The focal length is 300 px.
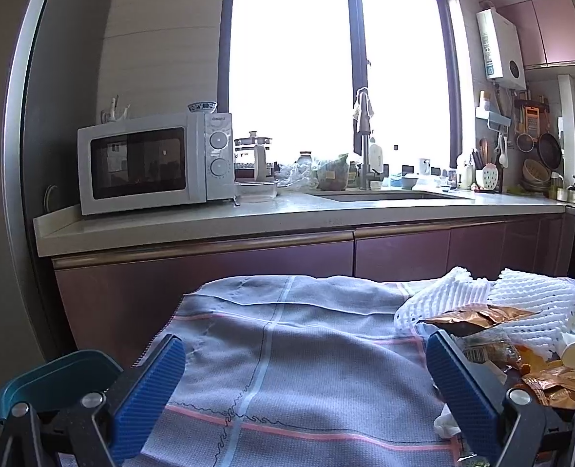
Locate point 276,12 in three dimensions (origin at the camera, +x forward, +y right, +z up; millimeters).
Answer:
(1173, -73, 1078)

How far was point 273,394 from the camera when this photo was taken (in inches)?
8.79

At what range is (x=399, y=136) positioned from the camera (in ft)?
4.91

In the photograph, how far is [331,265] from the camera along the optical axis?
0.70 metres

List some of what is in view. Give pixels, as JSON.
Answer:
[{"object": "teal bin", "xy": [53, 382]}]

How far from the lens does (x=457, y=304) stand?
0.24 m

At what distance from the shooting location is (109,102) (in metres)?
0.94

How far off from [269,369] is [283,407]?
5.9 cm

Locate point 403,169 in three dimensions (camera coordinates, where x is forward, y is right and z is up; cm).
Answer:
(132.7, 54.4, 30.7)

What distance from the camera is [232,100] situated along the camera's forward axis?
121.6 centimetres

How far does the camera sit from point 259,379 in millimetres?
244

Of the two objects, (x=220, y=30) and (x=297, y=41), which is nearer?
(x=220, y=30)

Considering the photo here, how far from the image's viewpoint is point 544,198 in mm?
1367

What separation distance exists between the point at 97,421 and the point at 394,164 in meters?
1.43

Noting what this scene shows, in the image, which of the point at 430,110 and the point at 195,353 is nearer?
the point at 195,353

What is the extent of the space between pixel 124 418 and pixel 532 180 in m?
2.28

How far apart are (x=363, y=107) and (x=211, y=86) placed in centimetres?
59.6

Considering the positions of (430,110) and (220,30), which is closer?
(220,30)
